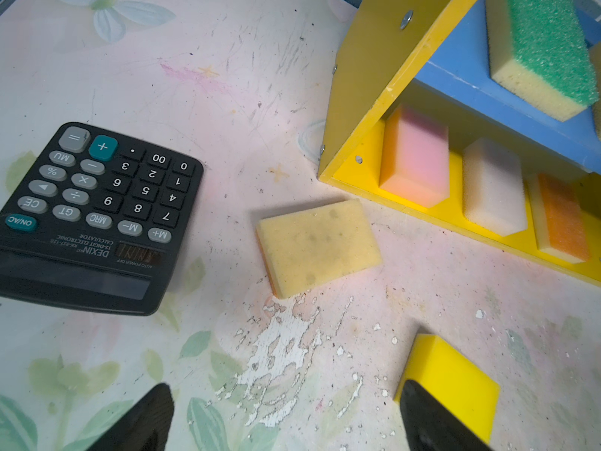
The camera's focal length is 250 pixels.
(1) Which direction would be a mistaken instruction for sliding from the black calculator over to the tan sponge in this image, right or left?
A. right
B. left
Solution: B
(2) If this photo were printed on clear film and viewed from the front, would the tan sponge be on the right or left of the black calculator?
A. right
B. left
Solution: A
